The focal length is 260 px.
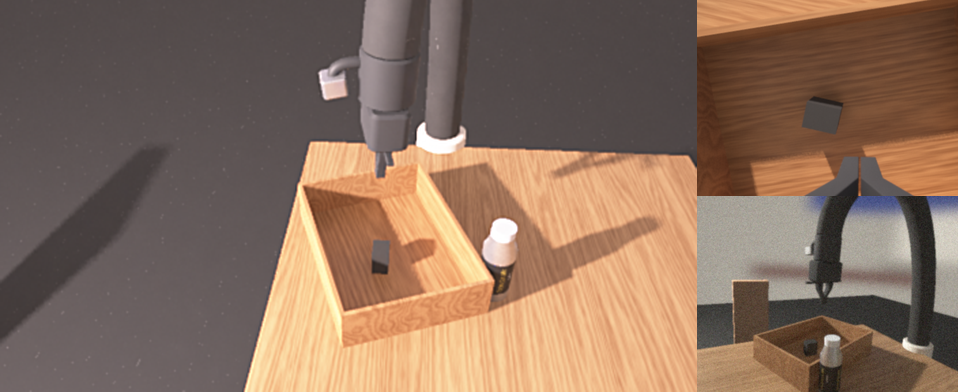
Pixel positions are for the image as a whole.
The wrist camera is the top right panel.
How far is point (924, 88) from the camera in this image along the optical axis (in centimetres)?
26.5

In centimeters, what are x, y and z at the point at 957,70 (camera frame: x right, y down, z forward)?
(13.5, -2.8, 25.8)

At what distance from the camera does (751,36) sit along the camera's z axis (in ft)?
0.861

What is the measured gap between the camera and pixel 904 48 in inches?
10.30

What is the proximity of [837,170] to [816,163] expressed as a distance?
24 millimetres

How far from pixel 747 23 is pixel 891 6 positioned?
11.5 cm

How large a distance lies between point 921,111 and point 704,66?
229mm

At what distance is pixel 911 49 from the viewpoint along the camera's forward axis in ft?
0.856

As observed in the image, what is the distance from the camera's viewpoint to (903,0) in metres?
0.197

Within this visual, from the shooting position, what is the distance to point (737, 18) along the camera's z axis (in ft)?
0.921

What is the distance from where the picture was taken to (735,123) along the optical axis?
11.57 inches

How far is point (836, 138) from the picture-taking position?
0.283m

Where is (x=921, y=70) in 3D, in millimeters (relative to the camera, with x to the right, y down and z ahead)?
(97, -29, 263)

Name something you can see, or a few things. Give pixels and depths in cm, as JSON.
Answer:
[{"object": "bin", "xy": [855, 59], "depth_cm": 26.9}, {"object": "block", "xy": [822, 115], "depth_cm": 24.3}]
